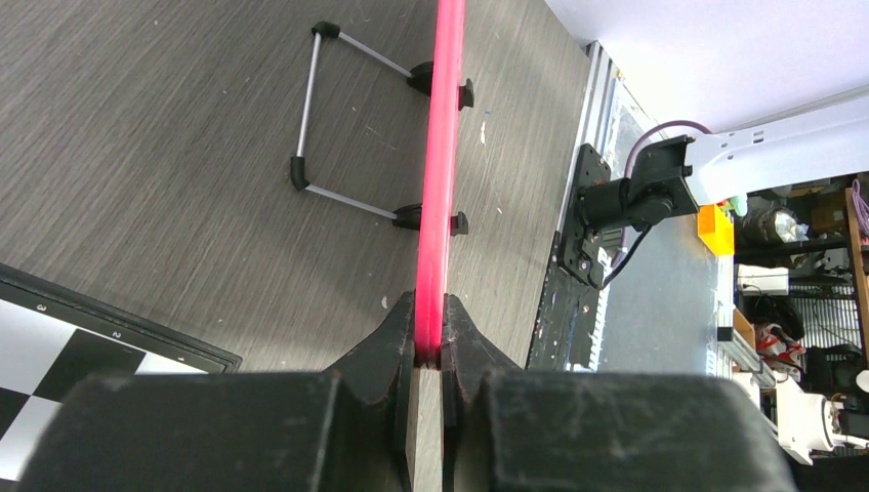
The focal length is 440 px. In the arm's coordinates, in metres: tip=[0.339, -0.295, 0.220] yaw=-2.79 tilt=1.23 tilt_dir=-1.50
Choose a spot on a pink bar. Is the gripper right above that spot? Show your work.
Pink bar: at (432, 260)
Where the gripper would land: (249, 334)
Offset right in the picture ≈ -0.027 m (measured in the arm's xy plane; from this camera angle, the point appears right of the landing spot)
Offset up in the picture ≈ 0.002 m
Picture right, in the arm's axes = (cos(yaw), sin(yaw)) = (cos(-2.79), sin(-2.79)) = (-0.939, -0.344)
Picture up, in the arm's axes = (-sin(yaw), cos(yaw)) = (0.344, -0.939)
Move = offset right × picture right + offset up × picture up = -0.027 × (-0.939, -0.344) + 0.002 × (0.344, -0.939) = (0.026, 0.007) m
Goal = tip + move = (0.339, -0.295) + (0.026, 0.007) = (0.365, -0.288) m
Distance to move = √(0.026² + 0.007²) = 0.027 m
Lined up (within 0.02 m)? 0.027 ≥ 0.02, so no
